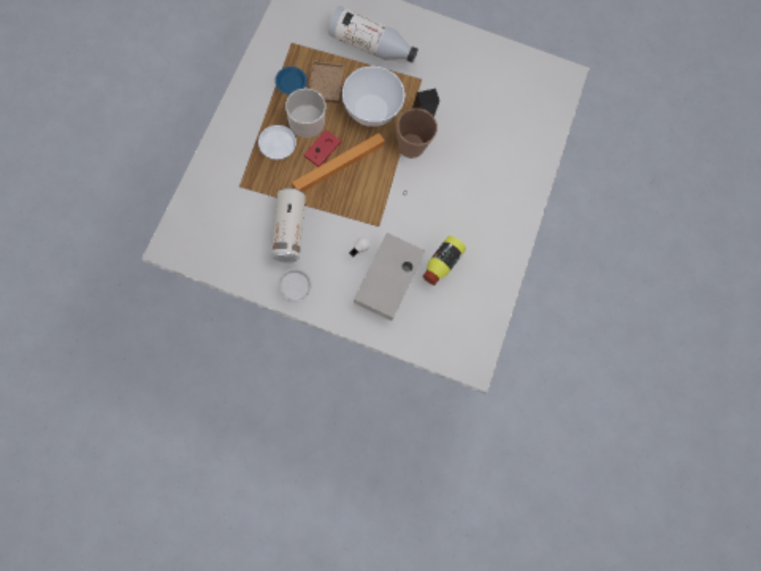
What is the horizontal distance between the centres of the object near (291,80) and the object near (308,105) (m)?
about 0.09 m
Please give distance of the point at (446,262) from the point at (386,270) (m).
about 0.11 m
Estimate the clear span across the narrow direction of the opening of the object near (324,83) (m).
about 0.06 m
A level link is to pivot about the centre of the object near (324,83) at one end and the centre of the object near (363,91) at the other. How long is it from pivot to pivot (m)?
about 0.11 m
